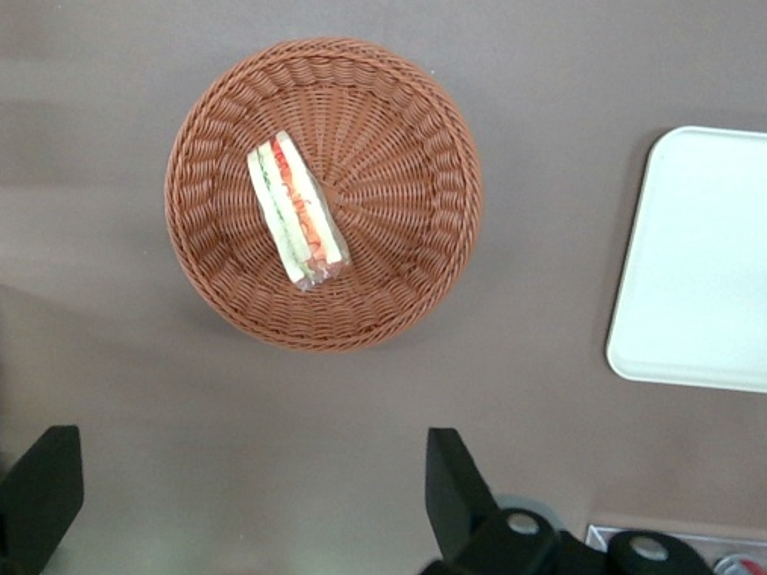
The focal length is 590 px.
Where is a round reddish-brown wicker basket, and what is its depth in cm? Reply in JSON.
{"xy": [403, 180], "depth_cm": 58.3}
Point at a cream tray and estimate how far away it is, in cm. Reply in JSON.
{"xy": [708, 256], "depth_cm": 59.7}
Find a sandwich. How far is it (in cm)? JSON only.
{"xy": [295, 209], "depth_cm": 51.2}
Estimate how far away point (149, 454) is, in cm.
67.4
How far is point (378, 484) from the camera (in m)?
0.67
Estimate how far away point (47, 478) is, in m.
0.13
